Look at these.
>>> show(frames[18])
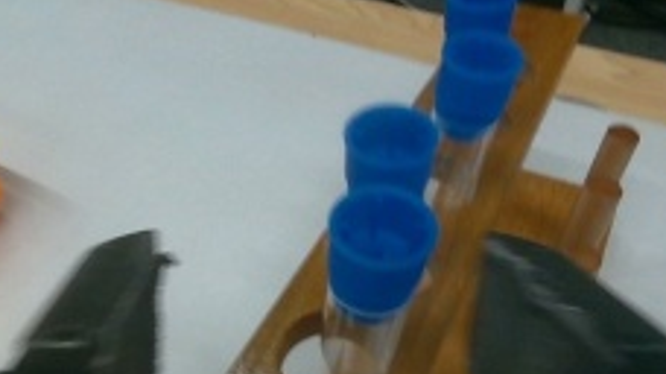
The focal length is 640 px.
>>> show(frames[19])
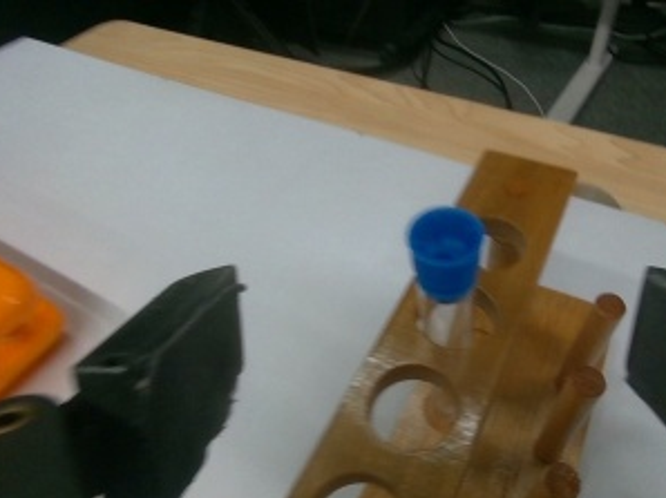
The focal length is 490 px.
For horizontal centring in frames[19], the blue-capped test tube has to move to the left.
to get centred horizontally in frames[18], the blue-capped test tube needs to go left.
